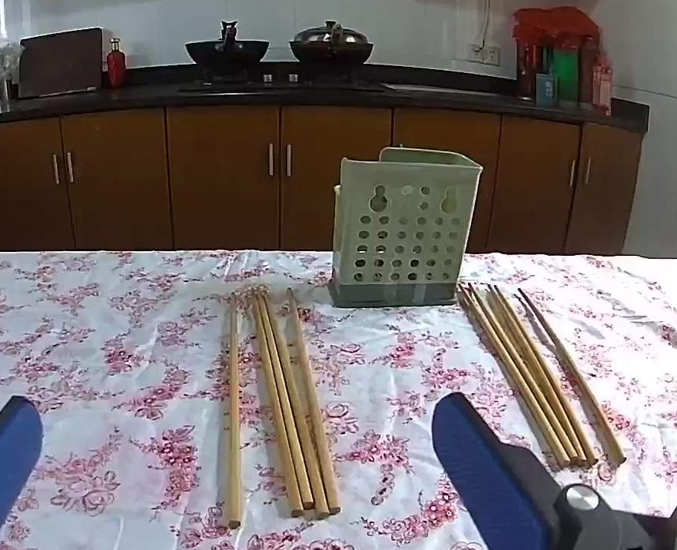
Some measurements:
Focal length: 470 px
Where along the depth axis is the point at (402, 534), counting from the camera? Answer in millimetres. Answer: 228 millimetres
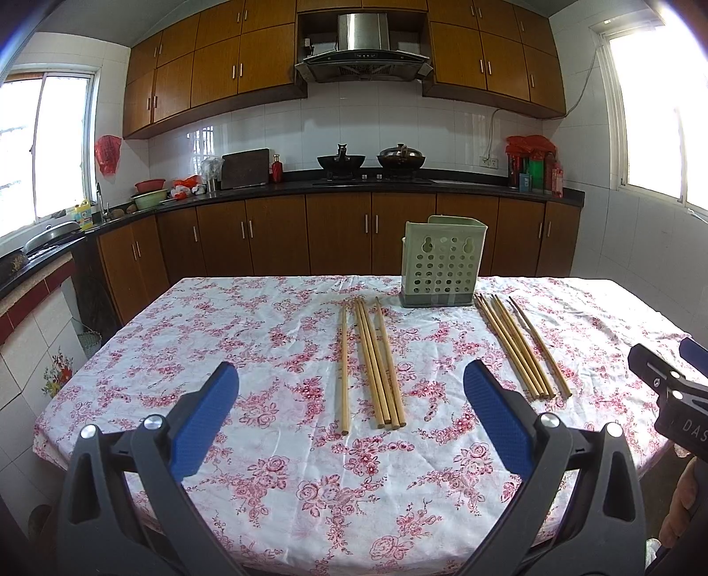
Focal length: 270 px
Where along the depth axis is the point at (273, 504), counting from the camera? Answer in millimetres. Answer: 157 millimetres
